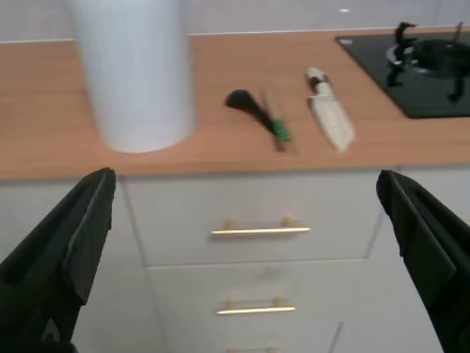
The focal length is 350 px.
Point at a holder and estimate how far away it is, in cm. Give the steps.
Pixel: (133, 73)
Edges: (86, 77), (191, 65)
Size in the image = √((191 - 86)² + (77 - 65)²) = 106 px
Real size ≈ 12.8 cm
Distance = focal length · real size / size in the image = 350 · 12.8 / 106 = 42.3 cm
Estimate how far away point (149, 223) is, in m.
0.540
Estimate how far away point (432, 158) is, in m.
0.455
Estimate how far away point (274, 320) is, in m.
0.756
